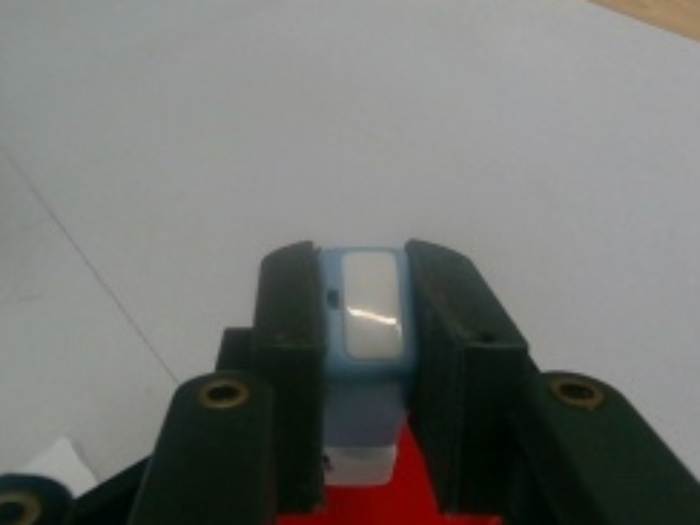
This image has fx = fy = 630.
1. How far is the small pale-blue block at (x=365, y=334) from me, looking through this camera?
3.5 inches
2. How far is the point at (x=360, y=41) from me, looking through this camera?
12.7 inches
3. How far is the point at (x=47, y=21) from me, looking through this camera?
13.3 inches
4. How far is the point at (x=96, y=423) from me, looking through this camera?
7.0 inches
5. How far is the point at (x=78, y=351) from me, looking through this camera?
7.7 inches
